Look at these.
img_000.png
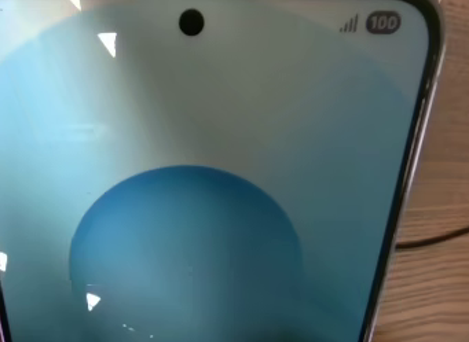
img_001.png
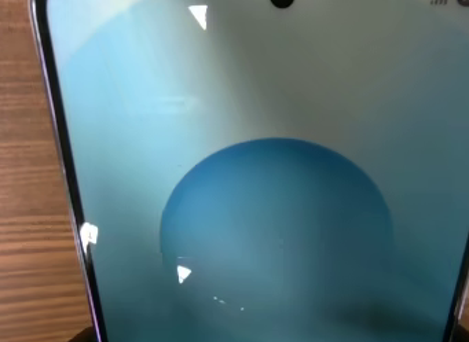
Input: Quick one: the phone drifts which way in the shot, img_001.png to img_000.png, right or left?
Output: left
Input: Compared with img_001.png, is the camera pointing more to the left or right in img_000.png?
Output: right
